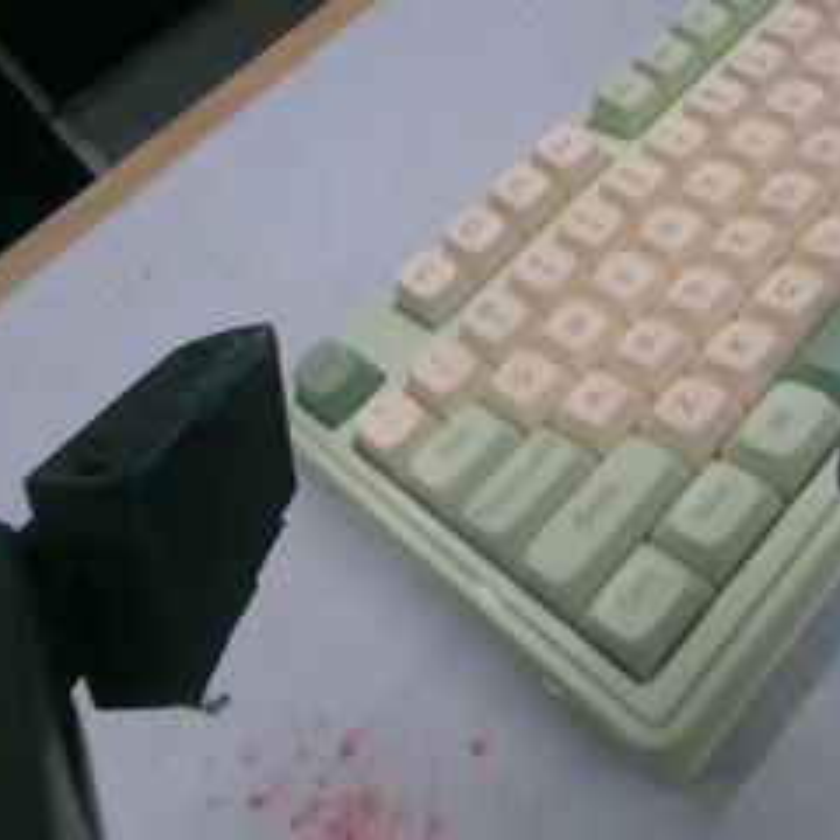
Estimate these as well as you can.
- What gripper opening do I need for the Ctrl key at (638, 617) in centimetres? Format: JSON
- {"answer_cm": 1.7}
